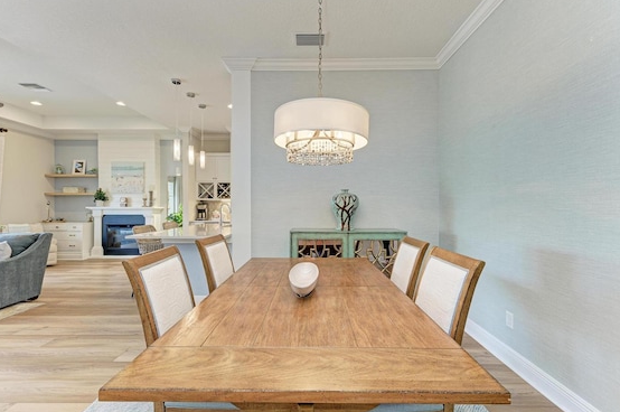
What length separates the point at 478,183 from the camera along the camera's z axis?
2743 millimetres

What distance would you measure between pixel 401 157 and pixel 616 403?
256 centimetres

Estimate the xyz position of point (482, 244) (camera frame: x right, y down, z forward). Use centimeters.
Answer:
(143, 32, 268)

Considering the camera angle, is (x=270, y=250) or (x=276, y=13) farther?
(x=270, y=250)

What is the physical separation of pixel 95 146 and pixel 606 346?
8.58m

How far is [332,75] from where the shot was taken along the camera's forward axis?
356cm

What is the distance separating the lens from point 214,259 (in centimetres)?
208

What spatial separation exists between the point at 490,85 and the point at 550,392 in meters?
2.14

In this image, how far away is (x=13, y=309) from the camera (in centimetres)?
352

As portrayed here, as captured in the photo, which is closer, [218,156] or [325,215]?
[325,215]

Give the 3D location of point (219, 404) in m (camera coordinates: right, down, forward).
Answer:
(-0.34, 0.75, 1.21)

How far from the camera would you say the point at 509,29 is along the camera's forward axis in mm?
2303

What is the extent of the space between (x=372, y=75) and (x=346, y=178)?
118cm

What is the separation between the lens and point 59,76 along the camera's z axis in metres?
4.30

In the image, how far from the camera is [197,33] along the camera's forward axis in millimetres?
2914

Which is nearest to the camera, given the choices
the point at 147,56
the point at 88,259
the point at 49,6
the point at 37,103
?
the point at 49,6

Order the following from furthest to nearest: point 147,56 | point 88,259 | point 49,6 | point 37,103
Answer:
1. point 88,259
2. point 37,103
3. point 147,56
4. point 49,6

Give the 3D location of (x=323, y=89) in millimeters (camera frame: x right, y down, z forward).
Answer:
(157, -1310, 3594)

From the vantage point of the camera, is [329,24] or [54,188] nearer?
[329,24]

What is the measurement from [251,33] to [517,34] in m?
2.13

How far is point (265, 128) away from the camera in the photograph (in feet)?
11.7

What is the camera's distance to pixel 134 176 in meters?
6.88

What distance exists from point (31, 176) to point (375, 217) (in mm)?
7076
